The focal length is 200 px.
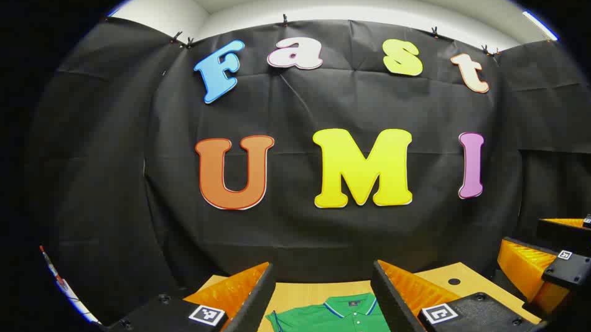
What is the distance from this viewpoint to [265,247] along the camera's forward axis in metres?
0.648

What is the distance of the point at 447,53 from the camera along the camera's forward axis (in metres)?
0.634

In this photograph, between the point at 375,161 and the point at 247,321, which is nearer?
the point at 247,321

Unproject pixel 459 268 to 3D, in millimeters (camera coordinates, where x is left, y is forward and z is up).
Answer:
(-633, 478, -450)

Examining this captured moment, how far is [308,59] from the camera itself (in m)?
0.721

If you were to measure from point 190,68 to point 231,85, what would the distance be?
0.324 m

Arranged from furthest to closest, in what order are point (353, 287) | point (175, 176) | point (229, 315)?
point (175, 176) → point (353, 287) → point (229, 315)

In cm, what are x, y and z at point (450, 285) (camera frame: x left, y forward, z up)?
(-52.1, 40.8, -46.1)

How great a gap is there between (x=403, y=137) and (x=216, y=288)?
0.724 metres

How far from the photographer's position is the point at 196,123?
756 millimetres

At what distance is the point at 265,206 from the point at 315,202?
172 millimetres

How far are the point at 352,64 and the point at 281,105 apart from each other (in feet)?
1.156

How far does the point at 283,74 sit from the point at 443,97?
0.674 m

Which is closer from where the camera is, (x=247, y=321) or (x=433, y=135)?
(x=247, y=321)

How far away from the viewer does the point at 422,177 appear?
0.606m

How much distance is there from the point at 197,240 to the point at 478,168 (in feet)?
3.879

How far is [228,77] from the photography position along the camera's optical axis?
2.518ft

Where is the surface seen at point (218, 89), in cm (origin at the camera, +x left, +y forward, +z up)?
(34.1, 75.6, 37.4)

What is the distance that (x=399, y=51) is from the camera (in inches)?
26.57

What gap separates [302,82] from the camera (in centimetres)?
71.8

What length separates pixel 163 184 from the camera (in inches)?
27.03

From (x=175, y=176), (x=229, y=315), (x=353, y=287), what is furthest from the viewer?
(x=175, y=176)
